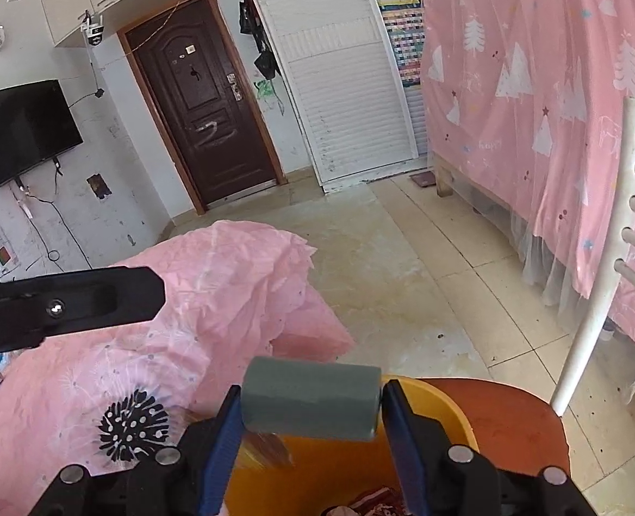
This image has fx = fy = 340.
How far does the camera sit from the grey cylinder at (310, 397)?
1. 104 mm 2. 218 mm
1. 104 mm
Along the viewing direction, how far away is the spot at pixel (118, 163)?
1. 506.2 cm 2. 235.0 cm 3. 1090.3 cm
2. 235.0 cm
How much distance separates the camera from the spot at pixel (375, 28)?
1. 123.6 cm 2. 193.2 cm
2. 193.2 cm
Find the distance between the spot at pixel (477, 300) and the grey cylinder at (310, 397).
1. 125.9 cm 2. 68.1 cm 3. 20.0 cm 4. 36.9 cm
1. 125.9 cm
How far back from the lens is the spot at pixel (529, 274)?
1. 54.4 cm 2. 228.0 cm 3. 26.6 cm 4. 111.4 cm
4. 111.4 cm
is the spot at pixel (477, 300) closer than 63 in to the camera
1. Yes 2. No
1. Yes
